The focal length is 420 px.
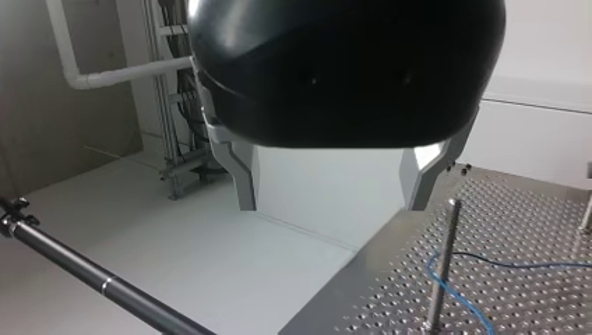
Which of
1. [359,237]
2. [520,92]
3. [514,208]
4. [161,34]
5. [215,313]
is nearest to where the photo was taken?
[514,208]

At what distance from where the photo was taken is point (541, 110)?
1146 millimetres

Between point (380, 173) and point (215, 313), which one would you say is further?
point (380, 173)

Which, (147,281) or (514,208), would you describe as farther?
(147,281)

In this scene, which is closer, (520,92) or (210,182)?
(520,92)

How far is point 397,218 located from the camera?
665 mm

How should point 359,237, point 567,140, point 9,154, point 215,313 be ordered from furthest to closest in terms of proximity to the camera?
point 9,154
point 359,237
point 215,313
point 567,140

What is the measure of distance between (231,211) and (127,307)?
1473mm

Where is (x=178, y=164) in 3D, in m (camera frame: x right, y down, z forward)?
(-0.600, -0.082, 2.073)

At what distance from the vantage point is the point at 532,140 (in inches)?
46.41

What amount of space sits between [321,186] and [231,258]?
0.46 metres

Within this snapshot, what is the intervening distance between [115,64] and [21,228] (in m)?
2.09

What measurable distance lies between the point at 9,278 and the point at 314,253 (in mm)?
1179

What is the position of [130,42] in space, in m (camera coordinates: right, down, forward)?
(-0.996, -0.809, 2.492)

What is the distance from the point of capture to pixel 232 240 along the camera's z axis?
1.79m

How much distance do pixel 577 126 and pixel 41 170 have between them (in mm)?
2368

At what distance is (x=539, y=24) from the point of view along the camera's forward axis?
1135 mm

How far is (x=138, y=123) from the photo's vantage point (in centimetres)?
265.7

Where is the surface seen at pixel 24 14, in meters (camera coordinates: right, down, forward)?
(-1.311, -0.789, 2.008)

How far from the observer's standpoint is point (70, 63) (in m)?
1.60

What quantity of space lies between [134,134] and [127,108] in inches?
6.83

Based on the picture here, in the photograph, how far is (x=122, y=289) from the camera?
554 millimetres

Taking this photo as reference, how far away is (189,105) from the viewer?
207.4cm
